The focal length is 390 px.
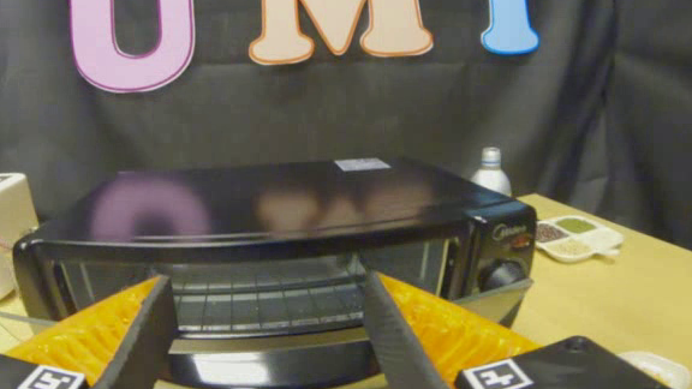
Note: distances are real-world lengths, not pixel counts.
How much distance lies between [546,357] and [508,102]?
32.83 inches

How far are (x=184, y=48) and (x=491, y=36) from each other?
0.639m

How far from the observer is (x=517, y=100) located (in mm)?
804

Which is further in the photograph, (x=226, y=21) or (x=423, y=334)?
(x=226, y=21)

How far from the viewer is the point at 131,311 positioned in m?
0.114

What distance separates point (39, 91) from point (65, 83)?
0.068 m

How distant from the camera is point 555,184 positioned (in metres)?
0.917

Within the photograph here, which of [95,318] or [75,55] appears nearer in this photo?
[95,318]

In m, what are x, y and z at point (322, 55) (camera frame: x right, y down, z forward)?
(-0.038, -0.291, 0.684)

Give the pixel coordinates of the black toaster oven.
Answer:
(269, 228)

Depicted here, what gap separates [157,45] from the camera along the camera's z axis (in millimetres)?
616

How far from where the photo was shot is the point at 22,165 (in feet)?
2.018

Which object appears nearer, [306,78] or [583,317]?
[583,317]

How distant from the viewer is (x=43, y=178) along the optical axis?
0.635 m

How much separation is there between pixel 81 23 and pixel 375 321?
781 mm

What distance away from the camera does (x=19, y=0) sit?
500mm

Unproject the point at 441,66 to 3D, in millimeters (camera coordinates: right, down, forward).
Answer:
(202, -287, 745)

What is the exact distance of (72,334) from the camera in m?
0.090
